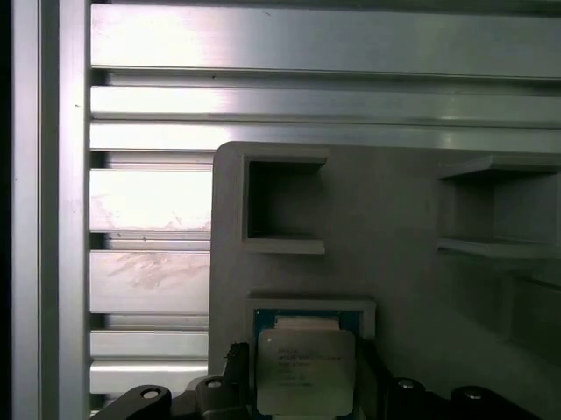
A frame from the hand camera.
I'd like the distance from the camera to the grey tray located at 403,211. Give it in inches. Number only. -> 6.5
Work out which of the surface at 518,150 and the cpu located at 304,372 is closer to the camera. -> cpu located at 304,372
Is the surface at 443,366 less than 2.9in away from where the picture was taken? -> no
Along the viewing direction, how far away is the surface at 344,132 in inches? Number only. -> 6.7
